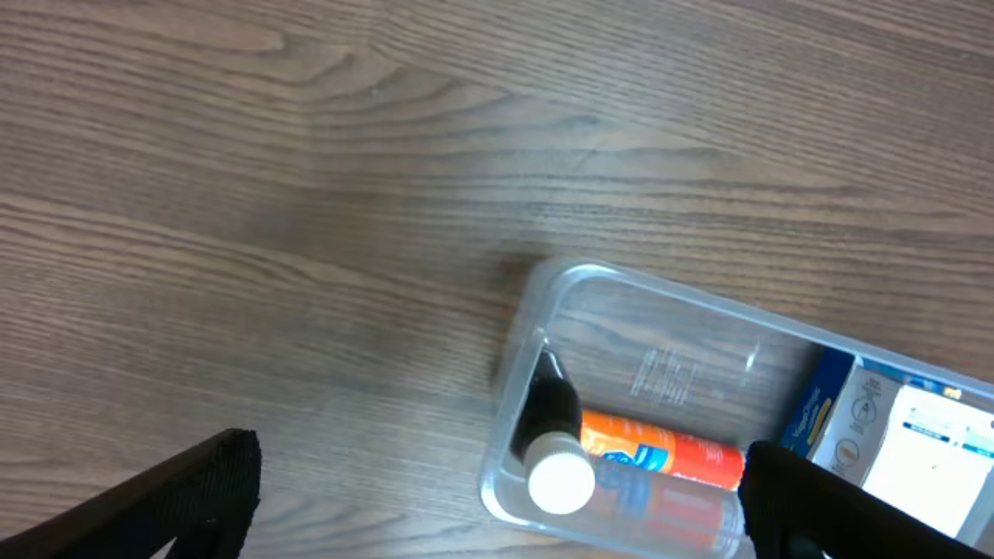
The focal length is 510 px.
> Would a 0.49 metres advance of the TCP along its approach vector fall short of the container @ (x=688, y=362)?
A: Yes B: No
B
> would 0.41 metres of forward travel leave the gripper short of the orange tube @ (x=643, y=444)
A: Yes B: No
B
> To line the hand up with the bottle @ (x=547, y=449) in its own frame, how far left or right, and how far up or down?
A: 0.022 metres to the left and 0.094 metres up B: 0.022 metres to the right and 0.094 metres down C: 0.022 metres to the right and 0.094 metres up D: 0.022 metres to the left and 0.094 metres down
B
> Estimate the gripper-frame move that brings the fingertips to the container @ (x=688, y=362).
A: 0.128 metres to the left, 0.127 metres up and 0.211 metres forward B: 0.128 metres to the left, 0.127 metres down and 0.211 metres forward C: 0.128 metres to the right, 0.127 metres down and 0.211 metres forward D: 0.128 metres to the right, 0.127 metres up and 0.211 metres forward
C
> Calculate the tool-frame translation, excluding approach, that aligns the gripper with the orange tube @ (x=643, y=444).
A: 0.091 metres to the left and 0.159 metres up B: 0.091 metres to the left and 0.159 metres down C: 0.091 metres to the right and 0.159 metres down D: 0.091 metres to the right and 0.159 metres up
C
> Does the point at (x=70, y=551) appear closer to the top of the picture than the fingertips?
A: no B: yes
A
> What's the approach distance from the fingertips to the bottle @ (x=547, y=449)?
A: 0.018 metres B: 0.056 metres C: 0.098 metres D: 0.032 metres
C
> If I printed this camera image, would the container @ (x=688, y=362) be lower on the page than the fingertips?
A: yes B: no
B
